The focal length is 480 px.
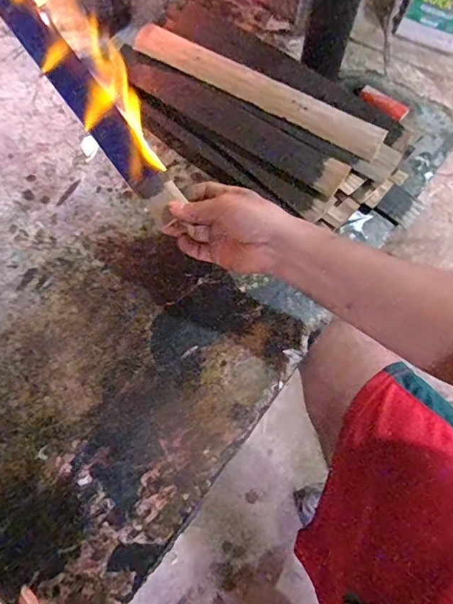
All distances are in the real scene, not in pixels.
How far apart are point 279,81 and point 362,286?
0.309 metres

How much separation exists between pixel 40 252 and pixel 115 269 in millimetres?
90

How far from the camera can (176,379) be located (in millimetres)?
481

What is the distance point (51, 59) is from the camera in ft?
1.628

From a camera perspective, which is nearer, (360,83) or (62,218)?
(62,218)

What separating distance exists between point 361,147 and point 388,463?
0.361 metres

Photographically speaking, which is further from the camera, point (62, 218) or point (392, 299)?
point (62, 218)

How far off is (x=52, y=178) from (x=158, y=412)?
1.057 ft

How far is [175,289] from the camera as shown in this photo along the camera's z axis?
20.60 inches

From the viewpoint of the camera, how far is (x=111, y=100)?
48.8 cm

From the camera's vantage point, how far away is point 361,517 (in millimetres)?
523

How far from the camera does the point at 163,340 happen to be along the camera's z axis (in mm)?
496

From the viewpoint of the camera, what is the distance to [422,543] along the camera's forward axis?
0.491 m

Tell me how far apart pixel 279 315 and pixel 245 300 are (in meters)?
0.041

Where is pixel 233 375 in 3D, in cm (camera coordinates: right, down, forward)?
(0.6, 7.5, 48.5)

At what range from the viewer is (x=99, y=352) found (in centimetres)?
48.9

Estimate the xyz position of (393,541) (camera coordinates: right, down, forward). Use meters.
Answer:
(0.172, 0.248, 0.502)

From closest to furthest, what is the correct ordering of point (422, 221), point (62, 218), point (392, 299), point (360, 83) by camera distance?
1. point (392, 299)
2. point (62, 218)
3. point (360, 83)
4. point (422, 221)

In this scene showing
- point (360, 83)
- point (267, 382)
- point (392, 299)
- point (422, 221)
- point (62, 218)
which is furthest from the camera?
point (422, 221)

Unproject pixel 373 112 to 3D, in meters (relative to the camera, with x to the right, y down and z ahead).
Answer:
(0.173, -0.226, 0.576)

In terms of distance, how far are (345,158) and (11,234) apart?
0.399m

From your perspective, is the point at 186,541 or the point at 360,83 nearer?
the point at 360,83

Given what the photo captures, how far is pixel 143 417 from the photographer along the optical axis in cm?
46.3
